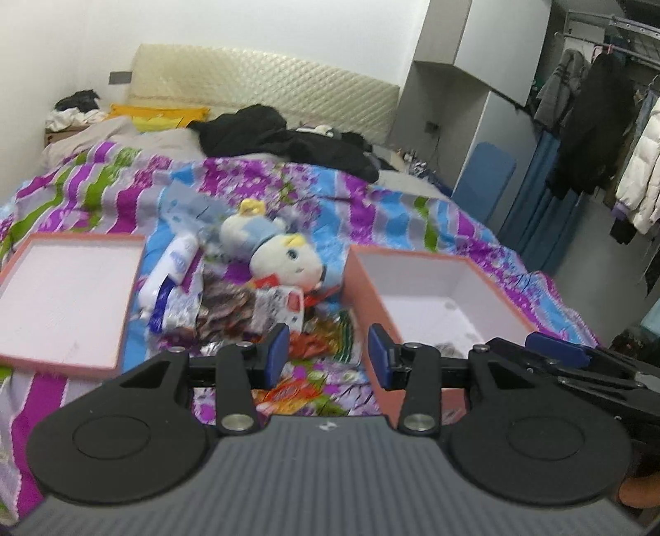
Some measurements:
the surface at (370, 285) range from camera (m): 0.49
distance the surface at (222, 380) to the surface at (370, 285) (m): 0.42
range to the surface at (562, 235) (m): 1.90
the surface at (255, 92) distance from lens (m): 1.74
